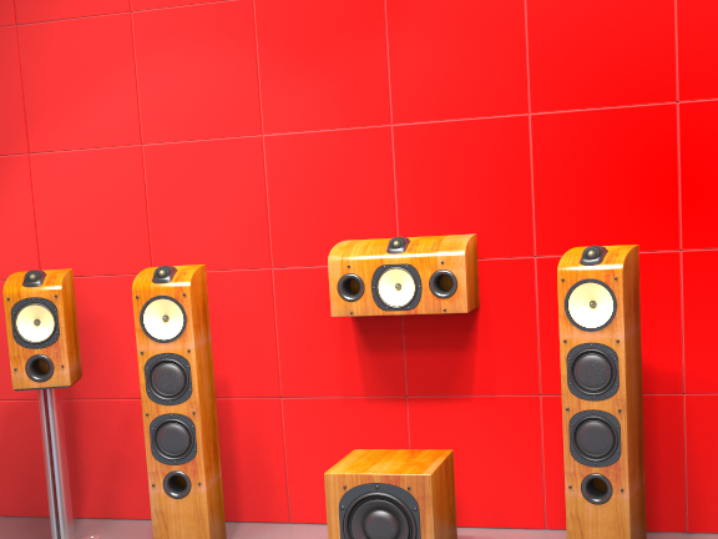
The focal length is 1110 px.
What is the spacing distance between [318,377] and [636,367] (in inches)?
49.9

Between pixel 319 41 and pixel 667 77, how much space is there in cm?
124

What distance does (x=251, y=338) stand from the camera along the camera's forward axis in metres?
4.27

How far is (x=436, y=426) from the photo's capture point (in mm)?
4081

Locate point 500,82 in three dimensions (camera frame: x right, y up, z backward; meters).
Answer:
(0.50, 0.65, -3.93)

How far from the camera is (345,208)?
4123 millimetres

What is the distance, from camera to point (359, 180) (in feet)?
13.5

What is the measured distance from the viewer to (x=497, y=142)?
3949mm

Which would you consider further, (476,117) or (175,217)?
(175,217)

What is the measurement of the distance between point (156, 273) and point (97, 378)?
0.90 meters

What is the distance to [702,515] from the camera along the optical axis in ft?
12.6

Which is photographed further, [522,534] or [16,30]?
[16,30]

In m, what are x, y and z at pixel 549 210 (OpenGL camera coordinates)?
(0.67, 0.21, -3.91)

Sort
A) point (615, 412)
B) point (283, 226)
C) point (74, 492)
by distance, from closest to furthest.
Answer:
point (615, 412), point (283, 226), point (74, 492)

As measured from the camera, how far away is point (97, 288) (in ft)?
14.6

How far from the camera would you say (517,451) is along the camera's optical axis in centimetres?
400

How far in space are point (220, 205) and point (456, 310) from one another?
1.06 meters

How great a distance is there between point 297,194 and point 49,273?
0.95 metres

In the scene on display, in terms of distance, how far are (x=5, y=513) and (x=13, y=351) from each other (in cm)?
108

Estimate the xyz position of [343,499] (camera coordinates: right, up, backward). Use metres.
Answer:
(-0.05, -0.75, -3.55)

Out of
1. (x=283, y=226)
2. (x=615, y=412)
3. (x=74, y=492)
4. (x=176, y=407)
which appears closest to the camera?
(x=615, y=412)

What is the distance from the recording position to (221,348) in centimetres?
431

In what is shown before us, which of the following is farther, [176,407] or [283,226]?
[283,226]
